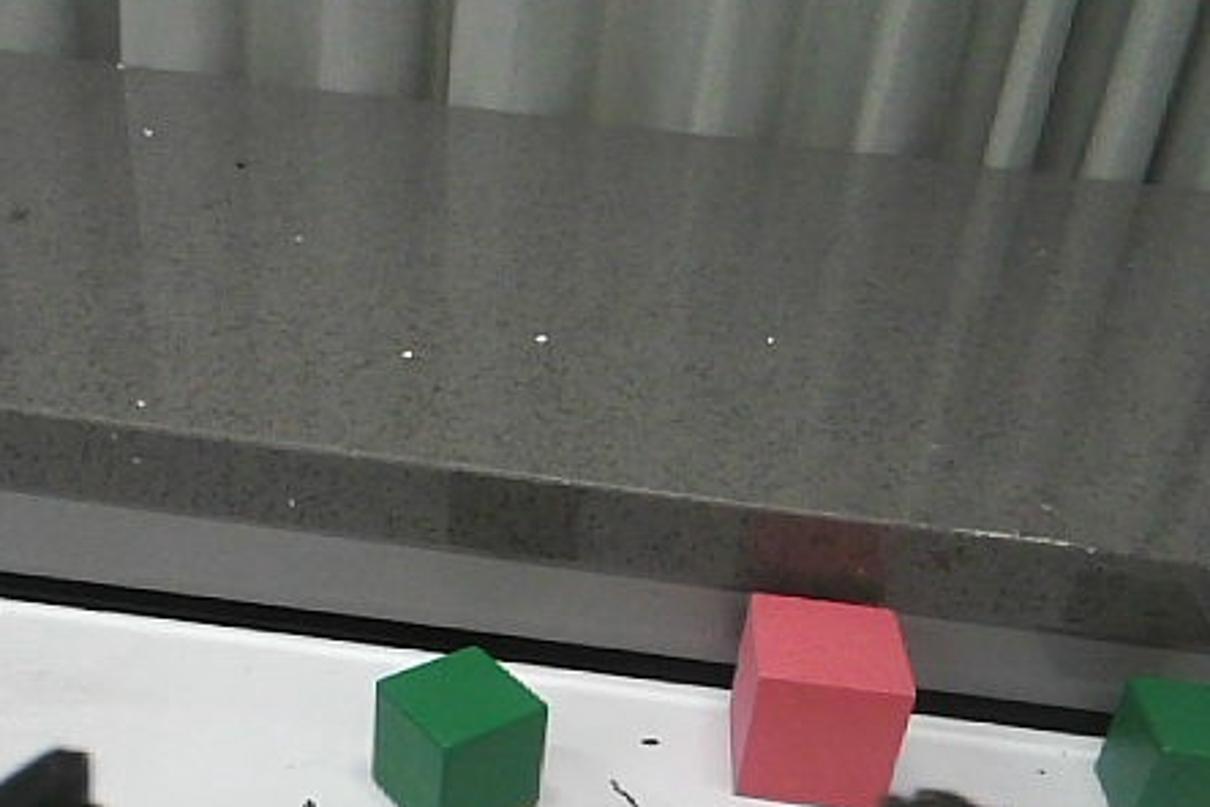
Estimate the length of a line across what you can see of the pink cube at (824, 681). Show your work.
Actual size ≈ 8.1 cm
Edges: (809, 801), (835, 604)
Apparent size = √((835 - 809)² + (801 - 604)²) = 199 px
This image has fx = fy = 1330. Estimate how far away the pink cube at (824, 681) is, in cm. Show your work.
Distance from the camera = focal length × actual size / apparent size = 1330 × 8.1 / 199 = 54.1 cm
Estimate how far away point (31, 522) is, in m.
0.605
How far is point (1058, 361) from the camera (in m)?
0.723
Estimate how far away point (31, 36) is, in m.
1.130
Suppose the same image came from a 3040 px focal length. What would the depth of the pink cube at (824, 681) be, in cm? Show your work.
Distance from the camera = focal length × actual size / apparent size = 3040 × 8.1 / 199 = 123.7 cm
